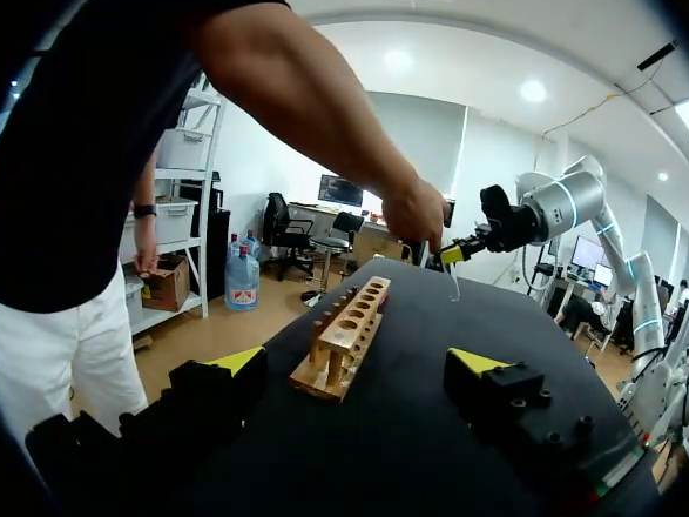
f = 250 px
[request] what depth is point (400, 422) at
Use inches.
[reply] It's 9.1in away.
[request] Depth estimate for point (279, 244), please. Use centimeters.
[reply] Roughly 242.5cm.
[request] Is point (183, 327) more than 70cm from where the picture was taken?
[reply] Yes.
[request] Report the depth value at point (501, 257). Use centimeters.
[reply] Close to 262.1cm.
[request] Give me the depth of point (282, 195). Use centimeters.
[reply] The depth is 261.6cm.
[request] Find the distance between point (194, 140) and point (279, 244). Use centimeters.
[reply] Roughly 144.7cm.
